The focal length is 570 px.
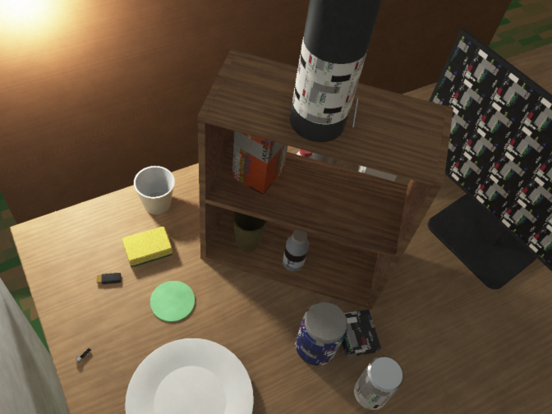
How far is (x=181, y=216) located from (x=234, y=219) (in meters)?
0.169

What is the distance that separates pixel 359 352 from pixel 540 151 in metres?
0.522

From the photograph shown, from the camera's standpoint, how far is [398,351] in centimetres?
117.0

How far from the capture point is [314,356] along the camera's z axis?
109.1 cm

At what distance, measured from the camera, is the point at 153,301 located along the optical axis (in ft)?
3.846

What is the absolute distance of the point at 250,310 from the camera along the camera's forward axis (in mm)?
1188

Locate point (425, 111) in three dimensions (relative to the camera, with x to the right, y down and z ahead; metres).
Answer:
(0.242, -0.155, 0.930)

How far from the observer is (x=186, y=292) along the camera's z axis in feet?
3.911

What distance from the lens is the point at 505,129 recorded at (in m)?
1.132

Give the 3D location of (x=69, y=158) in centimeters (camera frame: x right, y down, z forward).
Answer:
(-55.0, -12.8, 150.7)

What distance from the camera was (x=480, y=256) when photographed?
130.8cm

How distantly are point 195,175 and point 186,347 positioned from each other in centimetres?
43.7

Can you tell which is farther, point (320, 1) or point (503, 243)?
point (503, 243)

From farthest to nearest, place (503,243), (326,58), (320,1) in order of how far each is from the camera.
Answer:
1. (503,243)
2. (326,58)
3. (320,1)

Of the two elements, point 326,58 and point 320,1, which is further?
point 326,58

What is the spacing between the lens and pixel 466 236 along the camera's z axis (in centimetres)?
133.7

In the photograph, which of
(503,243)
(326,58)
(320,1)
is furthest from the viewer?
(503,243)

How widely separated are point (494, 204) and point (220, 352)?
668 millimetres

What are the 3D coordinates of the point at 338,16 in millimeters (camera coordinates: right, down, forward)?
(75, -229, 683)

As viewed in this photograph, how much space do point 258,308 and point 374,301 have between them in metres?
0.243

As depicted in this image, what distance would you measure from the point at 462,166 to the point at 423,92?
41.0 centimetres

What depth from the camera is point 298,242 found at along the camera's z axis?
1153 mm
